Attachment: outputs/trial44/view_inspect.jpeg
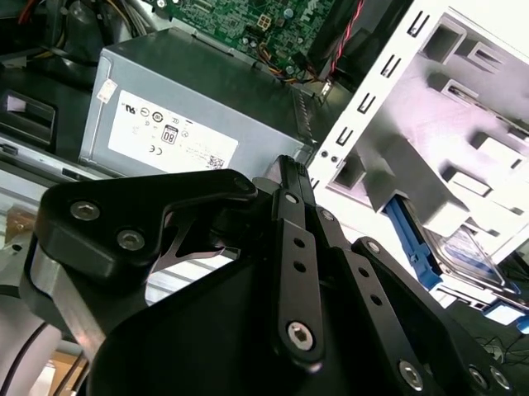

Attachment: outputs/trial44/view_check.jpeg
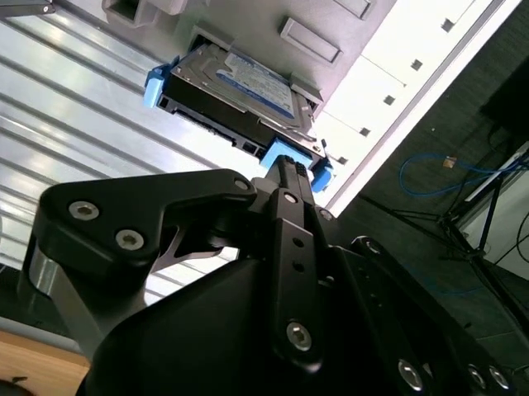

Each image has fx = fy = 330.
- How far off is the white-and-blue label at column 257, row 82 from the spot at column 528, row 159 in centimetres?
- 121.6 cm
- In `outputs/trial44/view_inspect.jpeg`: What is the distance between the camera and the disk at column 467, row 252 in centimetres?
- 32.0 cm
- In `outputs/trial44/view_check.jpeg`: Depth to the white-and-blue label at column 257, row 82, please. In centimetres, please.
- 24.4 cm
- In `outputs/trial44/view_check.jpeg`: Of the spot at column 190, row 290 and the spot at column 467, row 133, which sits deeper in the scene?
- the spot at column 467, row 133
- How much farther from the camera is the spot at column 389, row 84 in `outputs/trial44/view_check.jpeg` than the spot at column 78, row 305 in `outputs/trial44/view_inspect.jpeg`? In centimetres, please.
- 25.5 cm
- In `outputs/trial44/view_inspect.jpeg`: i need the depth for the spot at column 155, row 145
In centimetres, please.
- 21.4 cm
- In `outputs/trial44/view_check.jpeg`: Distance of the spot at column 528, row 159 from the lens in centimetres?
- 107.7 cm
